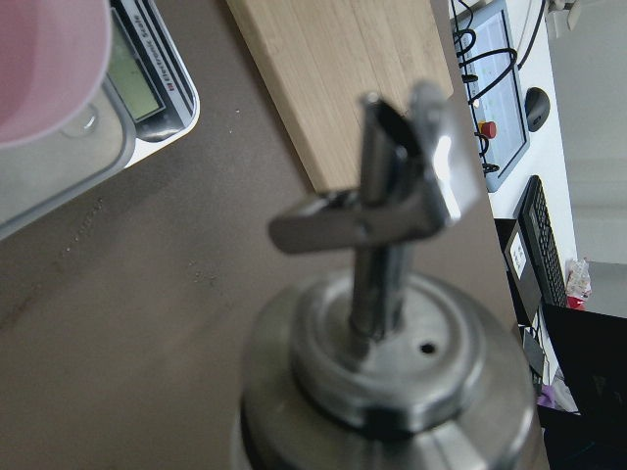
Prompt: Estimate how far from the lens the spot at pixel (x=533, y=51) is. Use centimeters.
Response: The camera is 101.6 centimeters from the spot at pixel (x=533, y=51).

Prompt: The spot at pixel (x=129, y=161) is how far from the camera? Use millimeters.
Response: About 224 millimeters from the camera.

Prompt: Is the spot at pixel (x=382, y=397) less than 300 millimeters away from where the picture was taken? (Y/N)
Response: Y.

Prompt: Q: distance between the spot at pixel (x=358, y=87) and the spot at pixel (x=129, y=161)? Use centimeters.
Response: They're about 22.2 centimeters apart.

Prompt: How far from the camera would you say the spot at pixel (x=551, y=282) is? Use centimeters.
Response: 110.4 centimeters.

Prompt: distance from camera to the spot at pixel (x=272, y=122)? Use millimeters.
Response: Roughly 338 millimeters from the viewpoint.

